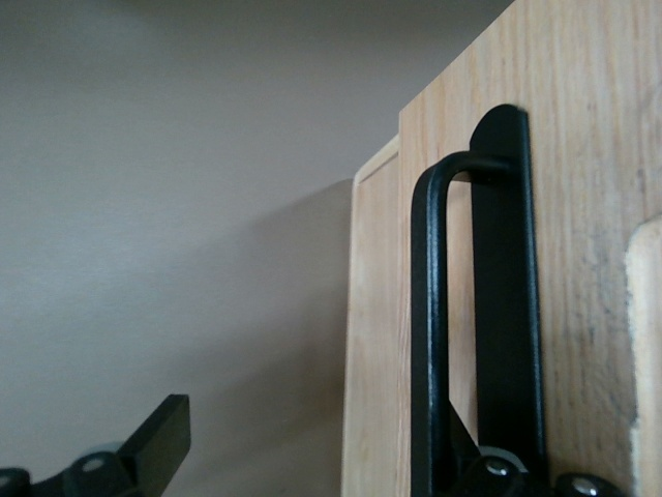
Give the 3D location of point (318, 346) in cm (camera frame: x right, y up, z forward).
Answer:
(-1.5, -8.6, 37.3)

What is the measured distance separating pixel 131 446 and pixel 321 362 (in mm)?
268

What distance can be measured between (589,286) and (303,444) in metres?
0.31

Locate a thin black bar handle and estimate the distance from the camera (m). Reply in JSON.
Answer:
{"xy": [429, 312], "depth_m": 0.116}

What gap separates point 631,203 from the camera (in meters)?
0.10

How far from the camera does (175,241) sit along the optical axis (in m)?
0.35

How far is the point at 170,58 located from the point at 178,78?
0.76 inches

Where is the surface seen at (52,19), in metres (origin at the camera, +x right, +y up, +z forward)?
(-0.237, 0.197, 0.337)

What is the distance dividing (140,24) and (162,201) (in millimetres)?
163

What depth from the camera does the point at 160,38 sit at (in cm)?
36.2

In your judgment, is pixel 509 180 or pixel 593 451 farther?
pixel 509 180

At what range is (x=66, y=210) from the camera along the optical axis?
32.2cm

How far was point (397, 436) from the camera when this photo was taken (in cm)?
22.4

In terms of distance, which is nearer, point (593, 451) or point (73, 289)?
point (593, 451)

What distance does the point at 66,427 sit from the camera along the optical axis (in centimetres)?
30.4

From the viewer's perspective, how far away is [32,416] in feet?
0.98

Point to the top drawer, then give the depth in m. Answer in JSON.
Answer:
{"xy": [590, 155], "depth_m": 0.114}

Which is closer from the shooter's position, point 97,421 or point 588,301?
point 588,301

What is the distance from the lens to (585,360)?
0.11 m
